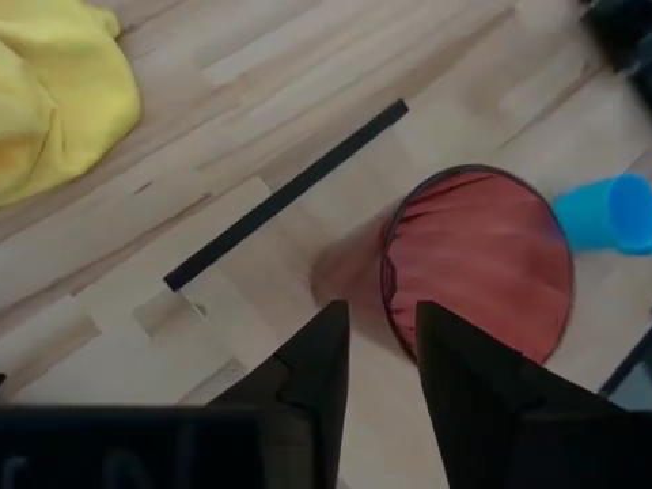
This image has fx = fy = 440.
> Give me the range from the camera to point (156, 75).
[1] 28 cm
[2] 43 cm
2
> Give me the range from the camera to point (587, 340).
[1] 107 cm
[2] 56 cm
2
> Give me the range from the camera to point (341, 124).
[1] 49 cm
[2] 69 cm
1
> Give me the range from the camera to point (406, 97).
[1] 52 cm
[2] 31 cm
[3] 85 cm
[4] 19 cm
1
> Give me the range from the camera to point (170, 156).
[1] 43 cm
[2] 22 cm
[3] 15 cm
[4] 31 cm
1
